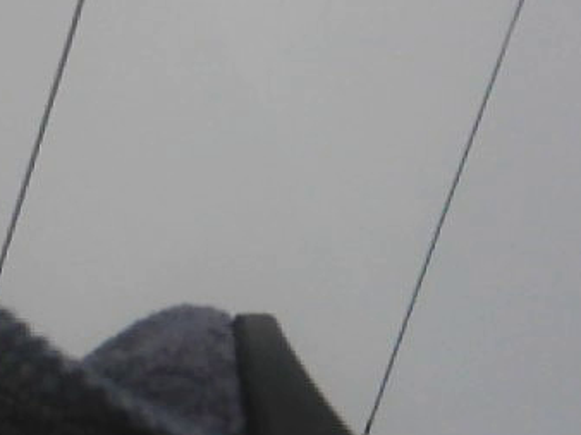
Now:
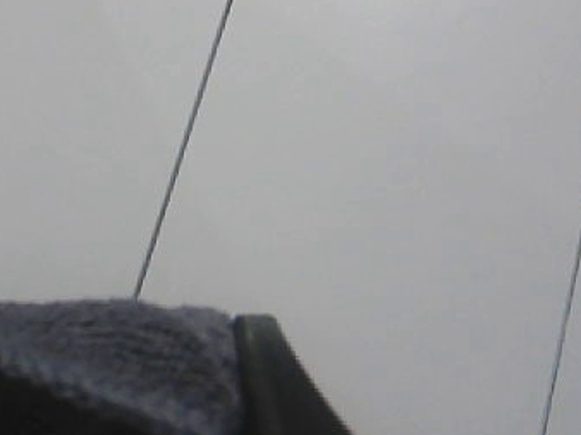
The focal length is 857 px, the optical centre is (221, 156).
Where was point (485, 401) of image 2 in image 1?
[426, 105]
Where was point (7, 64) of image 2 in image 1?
out of view
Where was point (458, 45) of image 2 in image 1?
out of view
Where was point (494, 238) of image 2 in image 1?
out of view
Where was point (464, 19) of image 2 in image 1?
out of view
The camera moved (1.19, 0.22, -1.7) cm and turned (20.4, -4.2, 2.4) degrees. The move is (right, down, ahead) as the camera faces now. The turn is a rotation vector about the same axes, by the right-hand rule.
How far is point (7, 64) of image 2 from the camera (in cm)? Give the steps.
Same point in image 1: out of view, so can't triangulate
Estimated depth: about 84.6 cm
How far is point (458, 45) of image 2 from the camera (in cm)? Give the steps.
Same point in image 1: out of view, so can't triangulate
Estimated depth: about 68.5 cm
